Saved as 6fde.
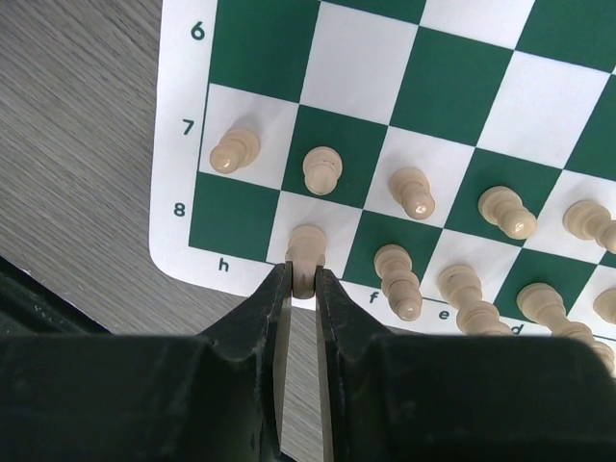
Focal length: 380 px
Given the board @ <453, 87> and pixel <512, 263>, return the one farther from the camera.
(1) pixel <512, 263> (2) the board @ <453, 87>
1
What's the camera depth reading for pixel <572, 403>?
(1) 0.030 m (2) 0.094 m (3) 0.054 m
1
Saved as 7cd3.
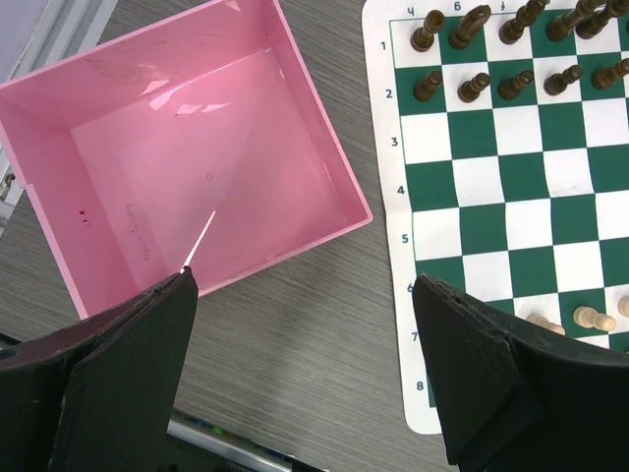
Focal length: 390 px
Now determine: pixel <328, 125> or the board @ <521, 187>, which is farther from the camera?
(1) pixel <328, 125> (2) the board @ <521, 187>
2
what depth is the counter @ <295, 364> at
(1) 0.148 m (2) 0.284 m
2
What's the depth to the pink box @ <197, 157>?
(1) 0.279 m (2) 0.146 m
1
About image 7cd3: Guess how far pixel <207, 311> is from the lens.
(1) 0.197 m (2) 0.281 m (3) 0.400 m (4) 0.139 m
2
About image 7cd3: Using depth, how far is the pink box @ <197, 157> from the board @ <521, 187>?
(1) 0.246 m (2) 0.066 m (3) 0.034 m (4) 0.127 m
1
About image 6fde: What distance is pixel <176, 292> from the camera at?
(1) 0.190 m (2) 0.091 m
1
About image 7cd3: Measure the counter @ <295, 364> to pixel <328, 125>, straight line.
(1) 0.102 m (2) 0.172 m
2
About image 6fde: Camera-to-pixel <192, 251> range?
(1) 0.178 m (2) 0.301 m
1
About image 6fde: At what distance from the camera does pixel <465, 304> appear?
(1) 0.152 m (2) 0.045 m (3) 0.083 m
1
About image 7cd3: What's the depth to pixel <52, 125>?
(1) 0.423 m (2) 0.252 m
2
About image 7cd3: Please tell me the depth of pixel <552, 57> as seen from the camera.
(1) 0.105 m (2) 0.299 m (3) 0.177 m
2
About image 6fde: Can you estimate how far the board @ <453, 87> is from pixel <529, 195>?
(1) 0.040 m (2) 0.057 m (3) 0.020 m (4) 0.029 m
2
